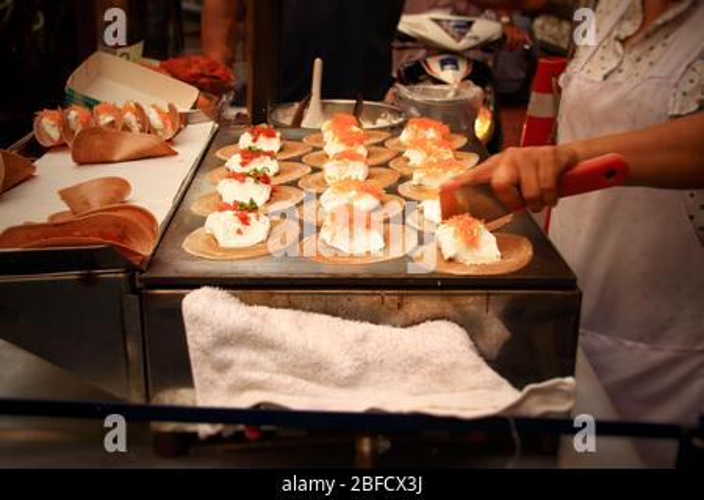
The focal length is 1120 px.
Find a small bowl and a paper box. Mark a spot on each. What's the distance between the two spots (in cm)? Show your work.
Small bowl: pixel (332, 107), depth ≈ 179.0 cm
Paper box: pixel (125, 85), depth ≈ 176.1 cm
Difference across the image ≈ 32.5 cm
Depth difference = 179.0 − 176.1 = 2.9 cm
Total distance = √(difference across the image² + depth difference²) = √(32.5² + 2.9²) = 32.6 cm
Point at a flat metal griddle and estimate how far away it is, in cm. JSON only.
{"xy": [321, 274], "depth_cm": 115.9}
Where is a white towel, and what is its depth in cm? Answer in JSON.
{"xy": [346, 363], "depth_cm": 109.2}
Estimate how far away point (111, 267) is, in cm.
112.3
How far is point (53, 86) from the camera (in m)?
1.90
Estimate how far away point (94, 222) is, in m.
1.19
